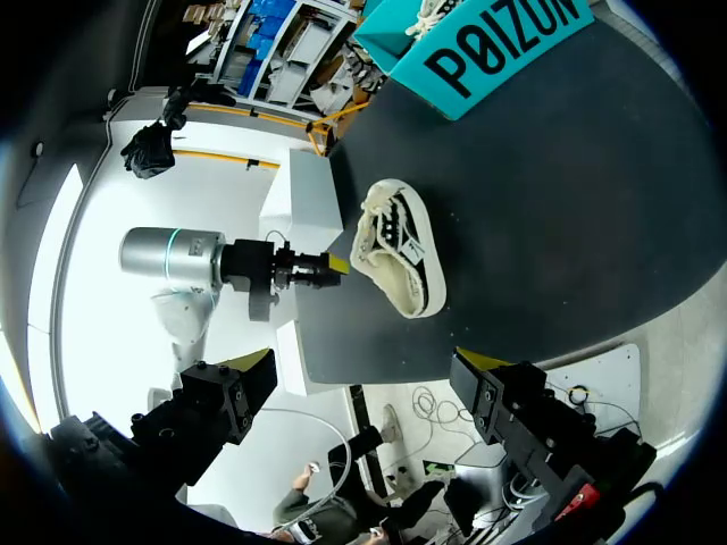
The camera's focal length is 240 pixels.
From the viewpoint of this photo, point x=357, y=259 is three hundred eighty-four millimetres away.
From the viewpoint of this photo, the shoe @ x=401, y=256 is three hundred thirty-six millimetres away.
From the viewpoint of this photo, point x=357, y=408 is one thousand six hundred ninety-seven millimetres away.
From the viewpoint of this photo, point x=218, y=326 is one thousand three hundred ninety-one millimetres away.
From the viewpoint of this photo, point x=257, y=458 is one thousand one hundred forty millimetres away.
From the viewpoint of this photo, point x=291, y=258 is three hundred forty millimetres away.
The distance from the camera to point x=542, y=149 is two hundred twenty-two millimetres.
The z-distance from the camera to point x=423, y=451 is one thousand two hundred twenty-three millimetres.
